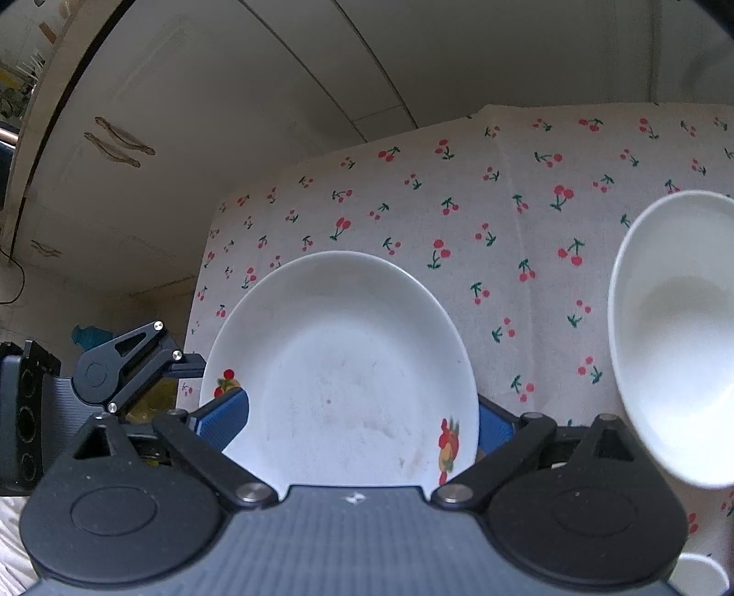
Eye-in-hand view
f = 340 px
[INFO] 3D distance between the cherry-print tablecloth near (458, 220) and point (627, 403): 140 mm
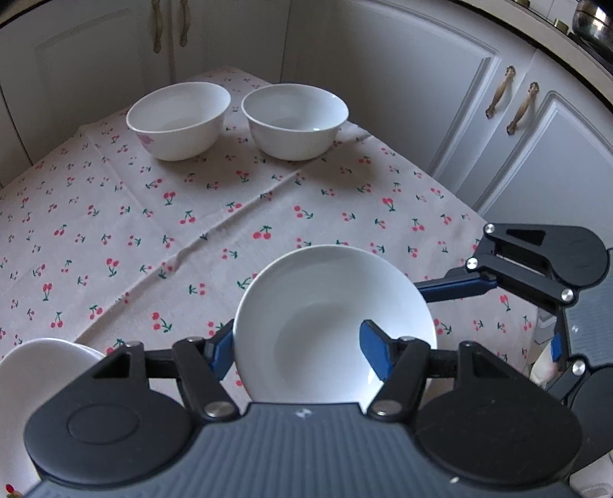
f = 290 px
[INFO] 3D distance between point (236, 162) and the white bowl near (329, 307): 185 mm
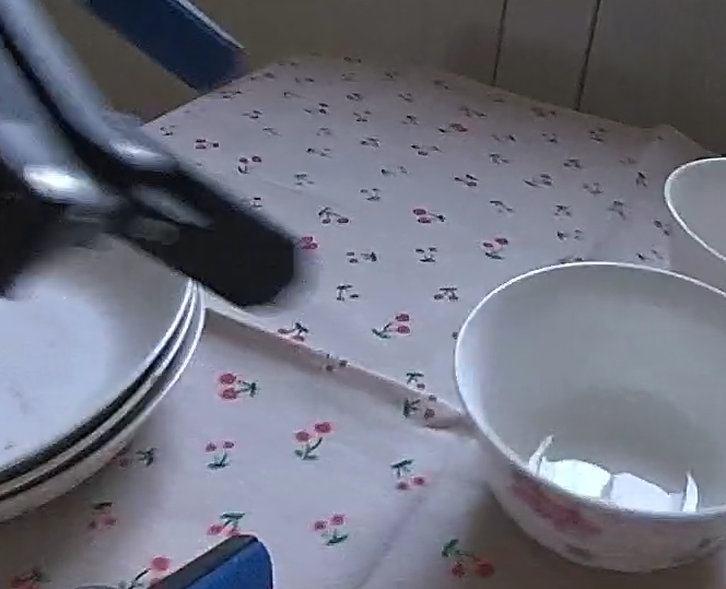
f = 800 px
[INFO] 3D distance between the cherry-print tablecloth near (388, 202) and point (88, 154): 302 mm
